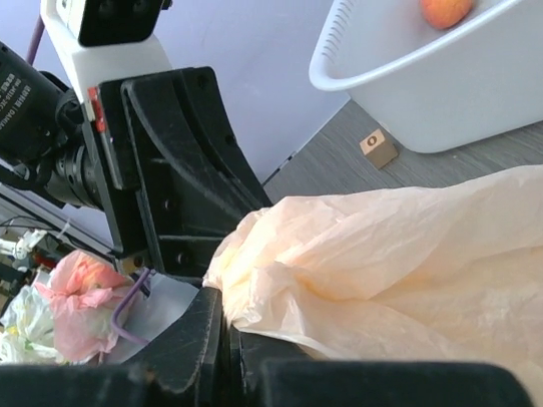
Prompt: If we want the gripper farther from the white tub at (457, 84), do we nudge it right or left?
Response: left

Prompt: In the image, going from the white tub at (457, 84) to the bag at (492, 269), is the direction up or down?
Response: down

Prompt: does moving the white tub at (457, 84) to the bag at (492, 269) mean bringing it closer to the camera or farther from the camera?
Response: closer

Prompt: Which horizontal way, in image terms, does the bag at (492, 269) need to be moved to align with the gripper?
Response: left

